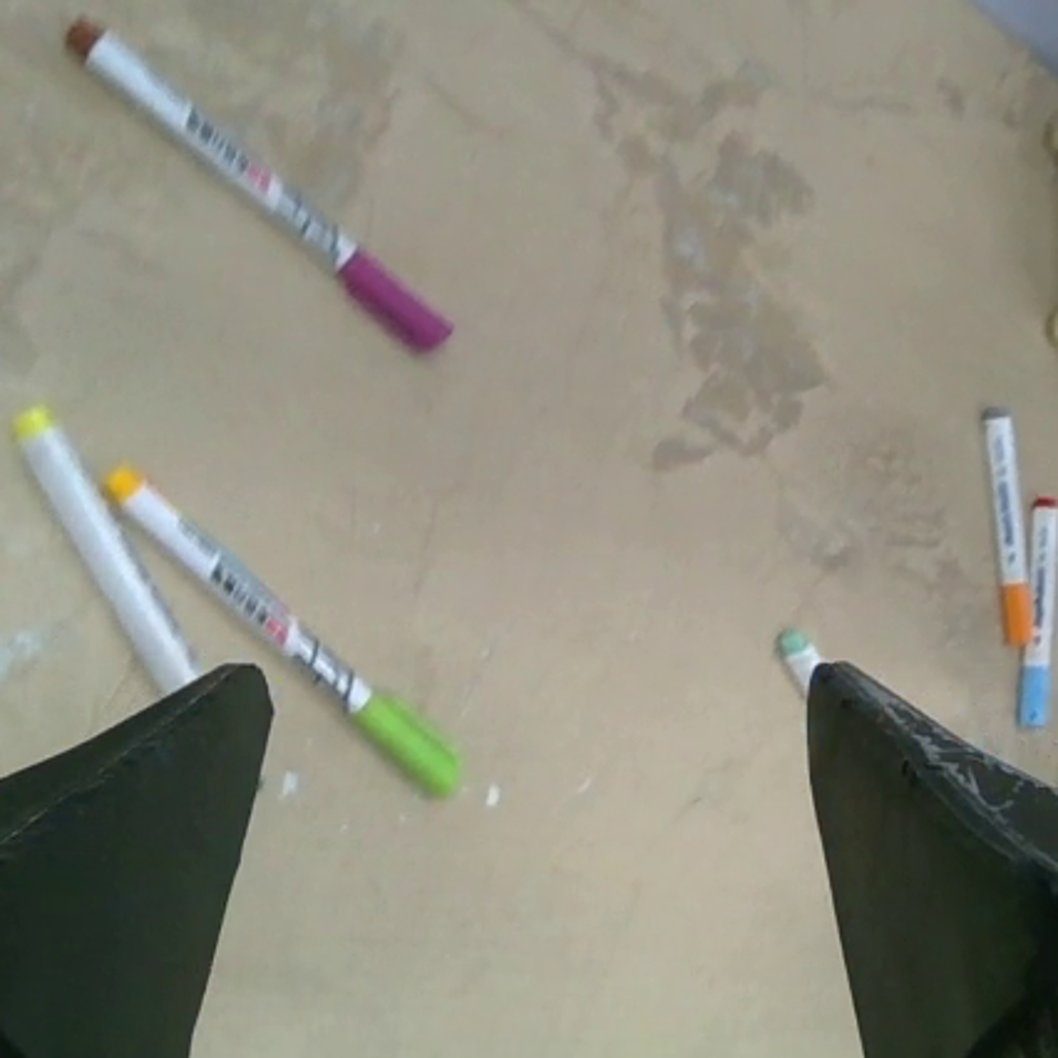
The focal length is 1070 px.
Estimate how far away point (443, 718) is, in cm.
35.3
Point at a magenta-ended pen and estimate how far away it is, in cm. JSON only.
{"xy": [103, 50], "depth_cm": 30.6}
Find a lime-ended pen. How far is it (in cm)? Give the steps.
Pixel: (393, 726)
Edge pixels: (115, 470), (455, 783)
Apparent size = √((455 − 115)² + (783 − 470)²) = 462 px
Physical size ≈ 13.9 cm
Distance from the camera = focal length × physical size / apparent size = 1070 × 13.9 / 462 = 32.2 cm
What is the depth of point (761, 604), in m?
0.446
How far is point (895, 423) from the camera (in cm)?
51.5
